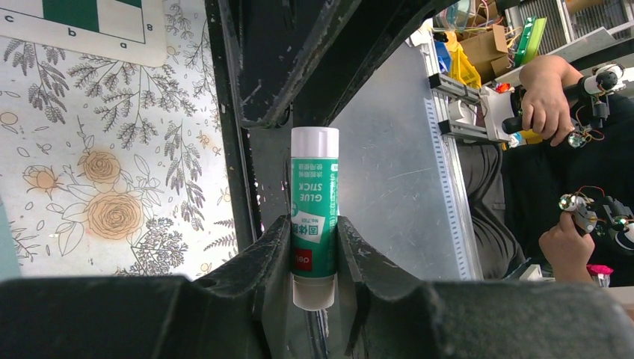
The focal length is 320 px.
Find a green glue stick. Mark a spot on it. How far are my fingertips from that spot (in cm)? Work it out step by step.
Where the fingertips would meet: pixel (313, 223), depth ≈ 14.9 cm
Green glue stick: pixel (313, 140), depth ≈ 12.4 cm
Ahead = object depth - fingertip depth = 12.4 - 14.9 = -2.5 cm
Right of the fingertips ≈ 0.0 cm
Down from the fingertips ≈ -3.5 cm
Distance = √(ahead² + right² + down²) = √((-2.5)² + 0.0² + (-3.5)²) = 4.3 cm
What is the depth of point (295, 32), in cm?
10.4
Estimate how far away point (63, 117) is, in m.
0.252
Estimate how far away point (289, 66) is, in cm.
10.7
